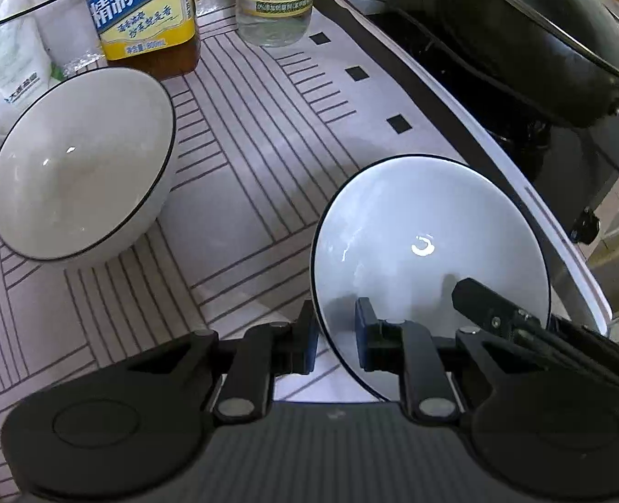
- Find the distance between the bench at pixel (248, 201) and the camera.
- Roughly 20.4 cm.
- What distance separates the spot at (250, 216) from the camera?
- Roughly 20.1 cm.
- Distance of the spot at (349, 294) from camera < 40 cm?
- Yes.
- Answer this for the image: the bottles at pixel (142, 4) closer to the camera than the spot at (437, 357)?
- No.
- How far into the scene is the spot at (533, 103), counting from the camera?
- Roughly 24.9 cm.
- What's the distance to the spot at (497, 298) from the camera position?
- Roughly 14.2 cm.
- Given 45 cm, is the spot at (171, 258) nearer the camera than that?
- Yes.
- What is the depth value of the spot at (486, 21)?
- Roughly 21.4 cm.
